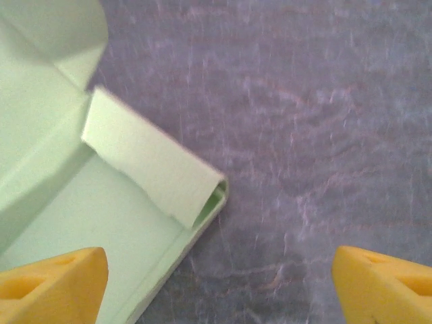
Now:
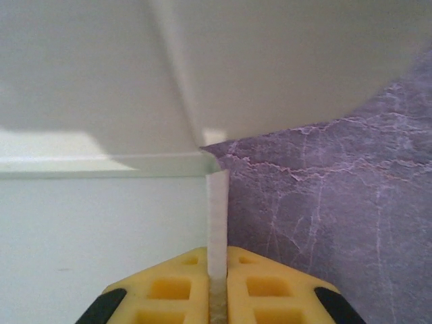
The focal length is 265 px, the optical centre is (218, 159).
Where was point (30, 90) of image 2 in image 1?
out of view
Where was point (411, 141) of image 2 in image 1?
[232, 160]
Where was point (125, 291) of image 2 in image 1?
on the gripper
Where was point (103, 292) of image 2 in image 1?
on the gripper
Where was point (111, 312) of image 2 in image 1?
on the gripper
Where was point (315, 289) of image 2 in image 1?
on the gripper
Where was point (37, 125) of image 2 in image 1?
out of view
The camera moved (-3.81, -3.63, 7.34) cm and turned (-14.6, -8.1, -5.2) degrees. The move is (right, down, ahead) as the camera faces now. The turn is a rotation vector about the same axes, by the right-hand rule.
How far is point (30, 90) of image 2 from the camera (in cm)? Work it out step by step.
Same point in image 1: out of view, so can't triangulate
Depth ≈ 13.2 cm
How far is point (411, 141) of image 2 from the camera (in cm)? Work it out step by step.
Same point in image 1: (232, 160)
Lens distortion: small
With the camera's turn undone = (232, 160) rotated by (14.6, 8.1, 5.2) degrees = (274, 94)
Parallax in x = 274 - 411 = -137 px
Pixels from centre = 274 - 218 = 56 px
Depth = (focal length · move right - pixels from centre · move ahead) / parallax = (265 · (-3.81) - 56 · 7.34) / (-137) = (-1009.65 - 411.04) / (-137) = -1420.69 / (-137) = 10.4 cm
